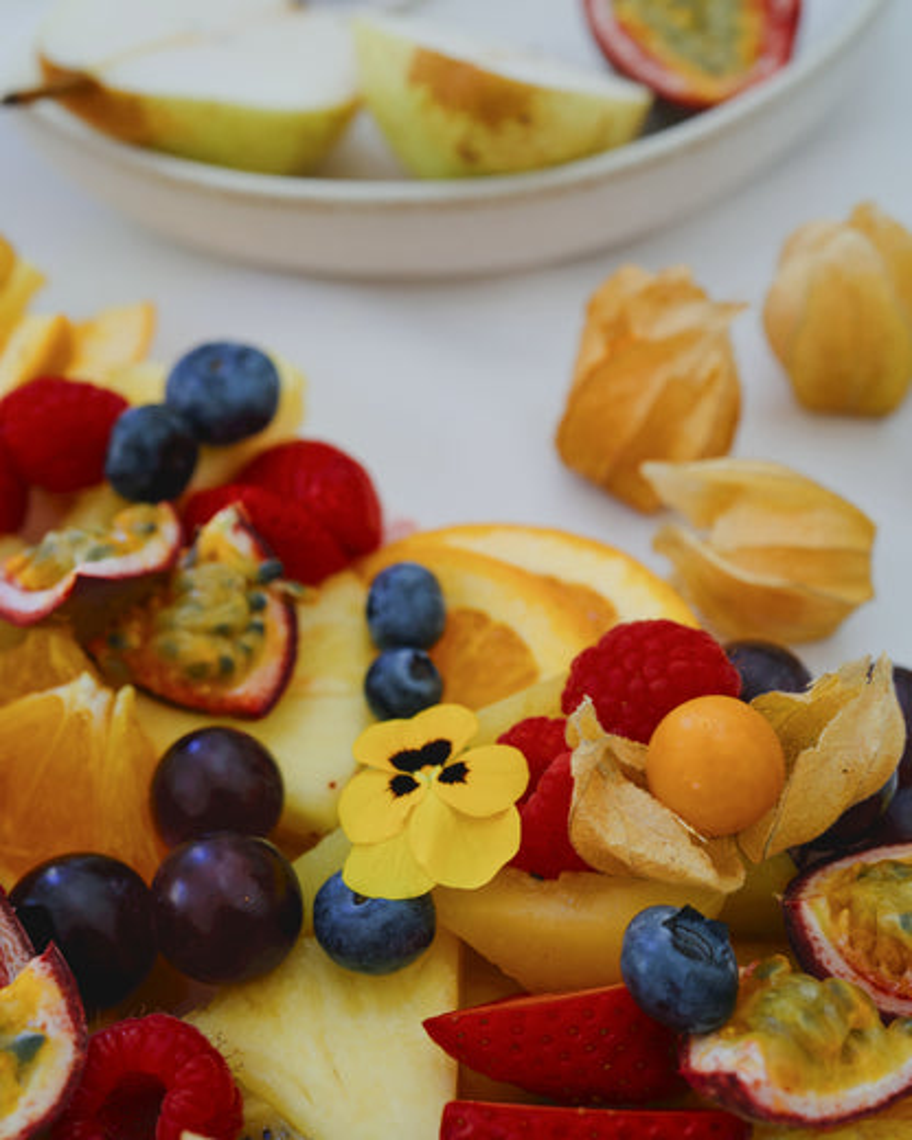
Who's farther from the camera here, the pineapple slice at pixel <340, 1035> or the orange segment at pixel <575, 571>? It's the orange segment.
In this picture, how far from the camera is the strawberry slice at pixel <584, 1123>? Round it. Close to 10 inches.
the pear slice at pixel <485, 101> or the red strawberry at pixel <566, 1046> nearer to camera The red strawberry is nearer.
